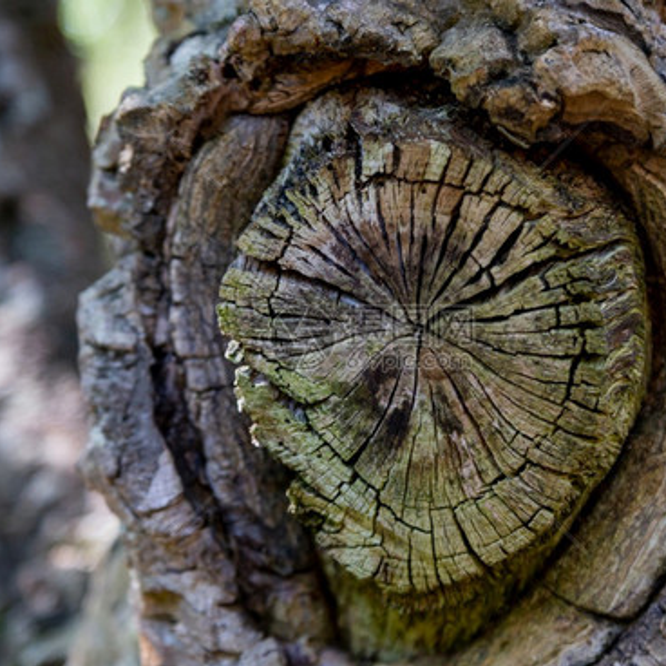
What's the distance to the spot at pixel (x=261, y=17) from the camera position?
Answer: 11.0 inches
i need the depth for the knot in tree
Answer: 11.0 inches
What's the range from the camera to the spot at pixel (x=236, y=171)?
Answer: 11.9 inches
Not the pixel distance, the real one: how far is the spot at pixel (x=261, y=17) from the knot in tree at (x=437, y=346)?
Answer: 3.5 inches
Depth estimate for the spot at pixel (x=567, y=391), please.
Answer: 10.8 inches
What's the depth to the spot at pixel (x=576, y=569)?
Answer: 11.6 inches
